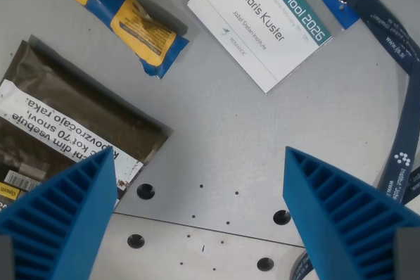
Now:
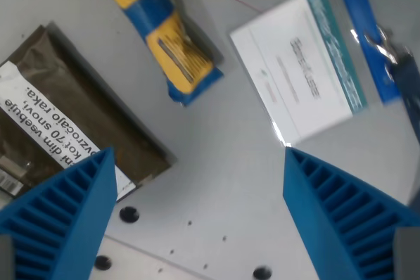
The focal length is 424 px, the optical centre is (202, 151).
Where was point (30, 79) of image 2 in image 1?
[27, 90]
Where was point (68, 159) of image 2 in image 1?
[79, 154]
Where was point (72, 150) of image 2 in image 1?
[79, 144]
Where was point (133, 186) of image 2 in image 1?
[140, 164]
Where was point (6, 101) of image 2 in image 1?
[13, 115]
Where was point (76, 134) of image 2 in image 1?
[78, 130]
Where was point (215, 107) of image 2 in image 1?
[192, 73]
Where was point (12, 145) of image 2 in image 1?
[27, 152]
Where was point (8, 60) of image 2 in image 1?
[4, 78]
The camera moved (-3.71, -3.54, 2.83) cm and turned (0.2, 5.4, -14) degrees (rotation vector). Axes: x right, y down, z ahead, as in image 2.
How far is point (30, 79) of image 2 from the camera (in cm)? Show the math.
In image 1: (27, 90)
Lens distortion: small
With the camera's turn undone = (27, 90) rotated by (-0.2, -5.4, 14) degrees = (0, 42)
Parallax in y = 42 - 79 = -37 px
Pixels from centre = 42 - 151 = -109 px
Depth = (focal length × move down - pixels from centre × move ahead) / parallax = (424 × (-3.54) - (-109) × 2.83) / (-37) = (-1500.96 - (-308.47)) / (-37) = -1192.49 / (-37) = 32.2 cm
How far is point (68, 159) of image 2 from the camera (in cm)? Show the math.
In image 1: (79, 154)
Lens distortion: small
With the camera's turn undone = (79, 154) rotated by (-0.2, -5.4, 14) degrees = (38, 120)
Parallax in y = 120 - 159 = -39 px
Pixels from centre = 120 - 151 = -31 px
Depth = (focal length × move down - pixels from centre × move ahead) / parallax = (424 × (-3.54) - (-31) × 2.83) / (-39) = (-1500.96 - (-87.73)) / (-39) = -1413.23 / (-39) = 36.2 cm
